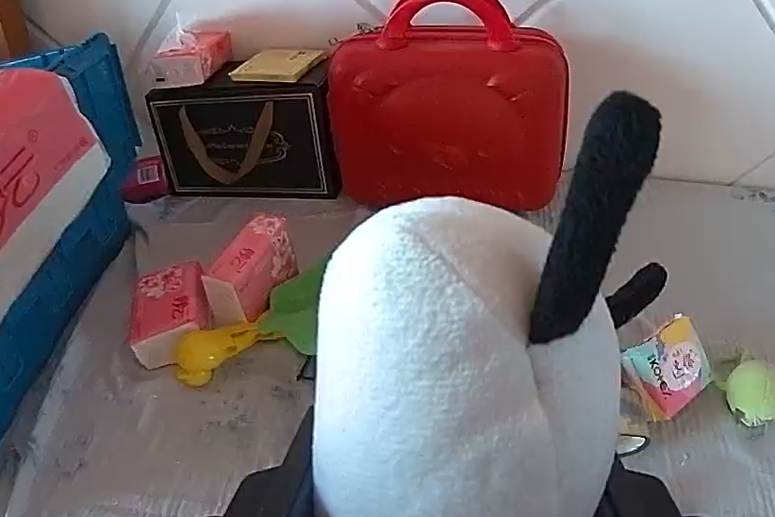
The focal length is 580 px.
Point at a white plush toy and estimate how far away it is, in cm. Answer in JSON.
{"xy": [458, 391], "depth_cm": 7.7}
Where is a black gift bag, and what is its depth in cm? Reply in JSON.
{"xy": [246, 141], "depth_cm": 77.0}
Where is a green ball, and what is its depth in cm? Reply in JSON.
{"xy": [760, 391], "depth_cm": 50.4}
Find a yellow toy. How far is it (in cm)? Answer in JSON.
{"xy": [208, 356], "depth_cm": 55.6}
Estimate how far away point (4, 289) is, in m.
0.143
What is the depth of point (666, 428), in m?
0.527
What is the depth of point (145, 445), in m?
0.512
